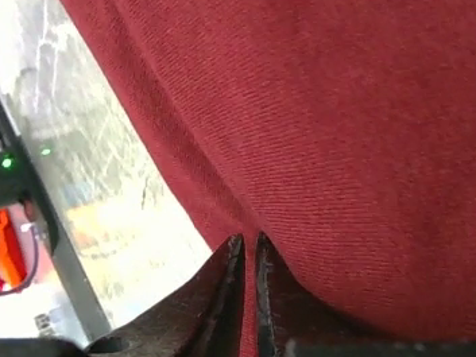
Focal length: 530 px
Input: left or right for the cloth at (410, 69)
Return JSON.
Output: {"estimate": "right"}
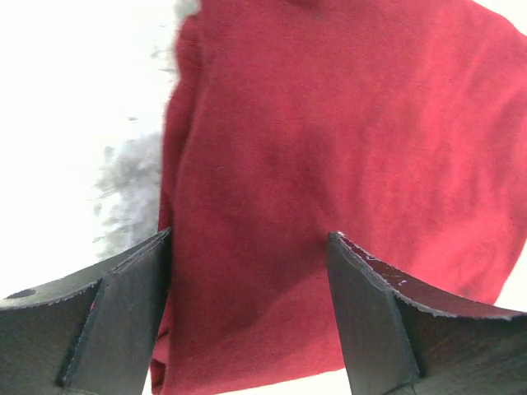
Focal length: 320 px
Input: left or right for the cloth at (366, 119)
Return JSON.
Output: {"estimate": "right"}
